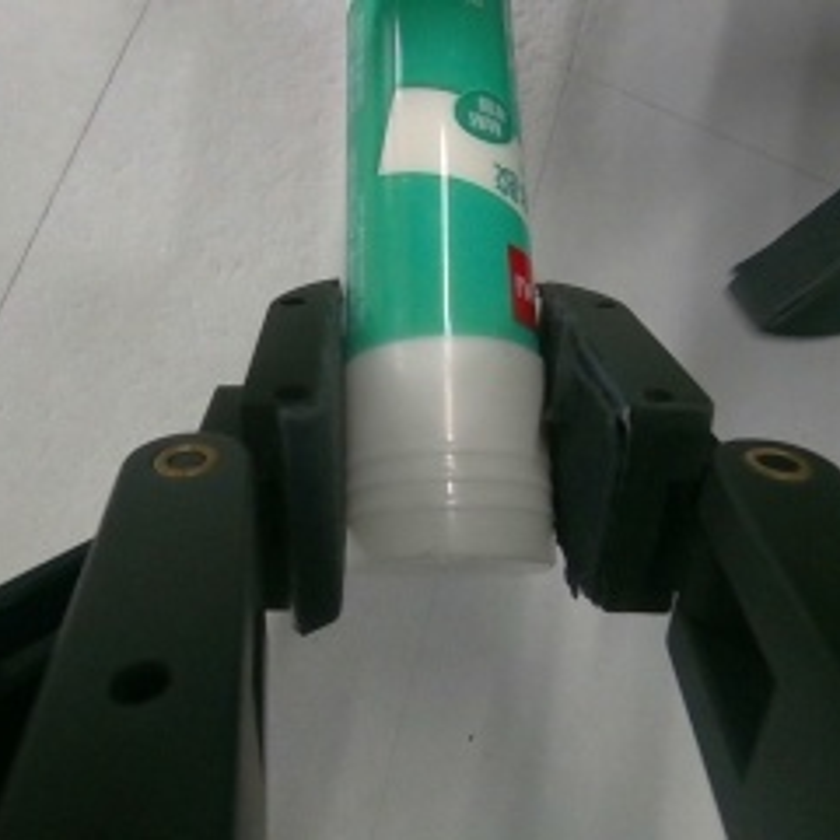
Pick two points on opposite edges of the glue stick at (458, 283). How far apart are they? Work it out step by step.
Actual size: about 2.1 cm
Endpoints: (348, 283), (533, 283)
Size in the image = 533 - 348 = 185 px
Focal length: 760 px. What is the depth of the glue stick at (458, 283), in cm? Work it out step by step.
Depth = focal length * actual size / size in the image = 760 * 2.1 / 185 = 8.6 cm
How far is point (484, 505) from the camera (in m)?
0.079
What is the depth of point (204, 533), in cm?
6.3
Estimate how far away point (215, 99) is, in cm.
15.8
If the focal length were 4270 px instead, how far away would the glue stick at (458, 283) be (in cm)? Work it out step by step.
Depth = focal length * actual size / size in the image = 4270 * 2.1 / 185 = 48.5 cm
